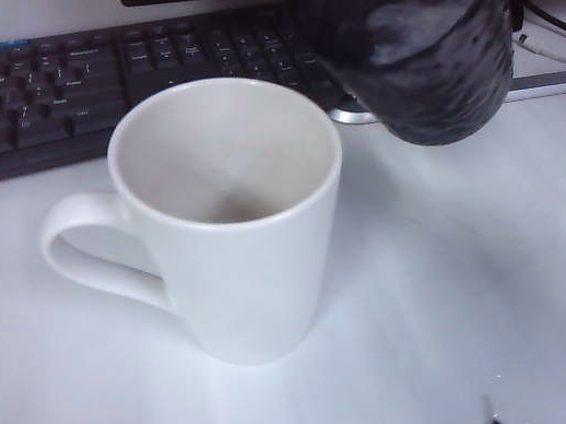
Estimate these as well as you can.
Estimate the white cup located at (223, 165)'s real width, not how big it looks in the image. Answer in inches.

3.7

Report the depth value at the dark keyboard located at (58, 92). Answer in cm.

34.5

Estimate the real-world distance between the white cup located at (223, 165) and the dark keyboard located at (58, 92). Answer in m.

0.190

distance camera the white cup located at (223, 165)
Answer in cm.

23.6

